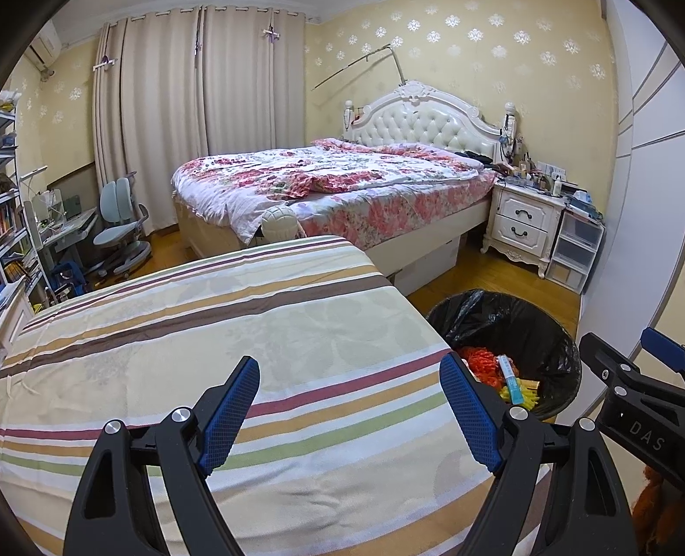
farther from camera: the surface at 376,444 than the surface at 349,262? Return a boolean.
False
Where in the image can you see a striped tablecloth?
214,345
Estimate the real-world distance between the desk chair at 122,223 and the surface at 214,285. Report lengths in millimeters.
2392mm
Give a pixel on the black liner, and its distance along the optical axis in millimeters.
547,328, 371mm
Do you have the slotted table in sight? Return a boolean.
False
